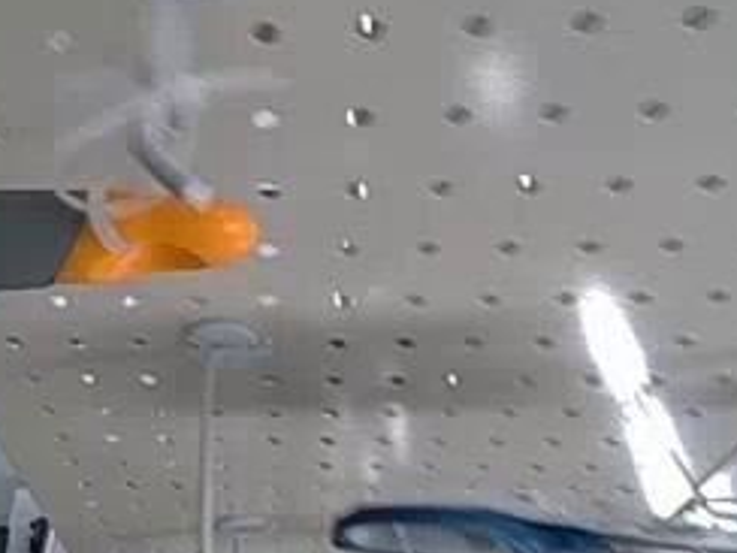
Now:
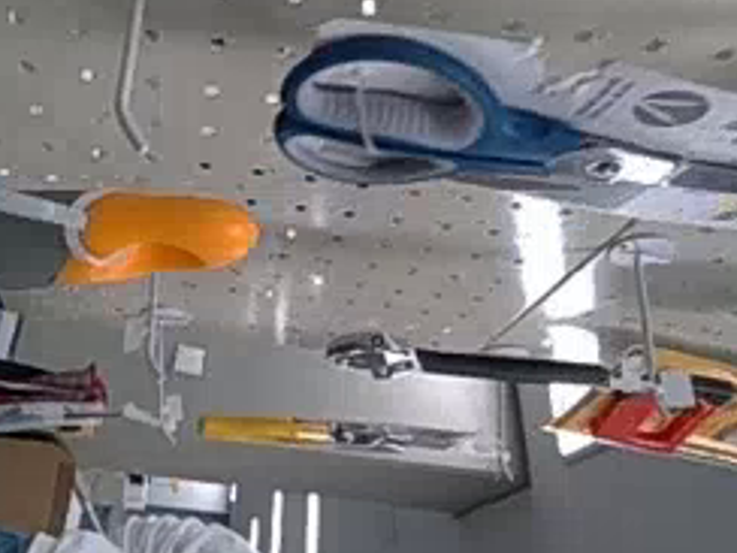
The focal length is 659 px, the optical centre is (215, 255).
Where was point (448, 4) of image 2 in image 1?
[464, 372]
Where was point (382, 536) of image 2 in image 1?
out of view
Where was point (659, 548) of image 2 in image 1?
out of view
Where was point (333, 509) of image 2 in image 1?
out of view
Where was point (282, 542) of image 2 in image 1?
out of view
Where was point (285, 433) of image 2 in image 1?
out of view
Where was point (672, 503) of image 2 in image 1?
out of view
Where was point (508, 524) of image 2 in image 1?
out of view
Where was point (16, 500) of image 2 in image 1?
out of view
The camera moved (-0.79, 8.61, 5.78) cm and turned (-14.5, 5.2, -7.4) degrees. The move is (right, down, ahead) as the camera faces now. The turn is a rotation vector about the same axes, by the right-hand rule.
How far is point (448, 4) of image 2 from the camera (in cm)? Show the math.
Same point in image 1: (464, 372)
Lens distortion: small
Corrected for the turn = (464, 372) rotated by (14.5, -5.2, 7.4) degrees = (388, 229)
Shift in y = 229 - 4 = 225 px
Pixels from centre = 229 - 255 = -26 px
Depth = (focal length · move down - pixels from centre · move ahead) / shift = (659 · 8.61 - (-26) · 5.78) / 225 = (5673.99 - (-150.28)) / 225 = 5824.27 / 225 = 25.9 cm
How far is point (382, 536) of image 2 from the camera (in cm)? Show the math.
Same point in image 1: out of view, so can't triangulate
Estimated depth ≈ 358.0 cm
